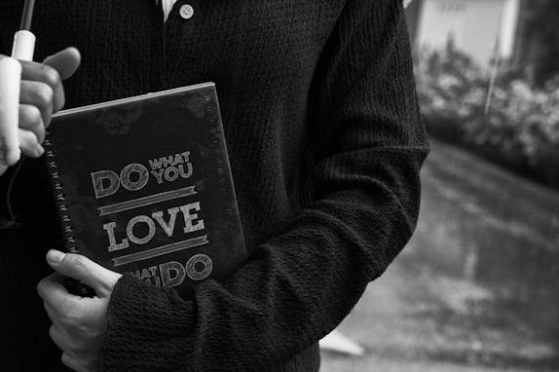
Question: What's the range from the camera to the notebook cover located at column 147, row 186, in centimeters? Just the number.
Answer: 96.6

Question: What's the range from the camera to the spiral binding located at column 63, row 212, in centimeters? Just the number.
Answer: 94.8

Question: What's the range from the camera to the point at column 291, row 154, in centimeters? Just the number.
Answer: 108.6

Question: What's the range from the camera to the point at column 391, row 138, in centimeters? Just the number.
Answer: 104.9

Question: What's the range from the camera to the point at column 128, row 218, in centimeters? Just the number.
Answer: 96.8

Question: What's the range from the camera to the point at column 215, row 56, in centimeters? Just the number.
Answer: 100.3

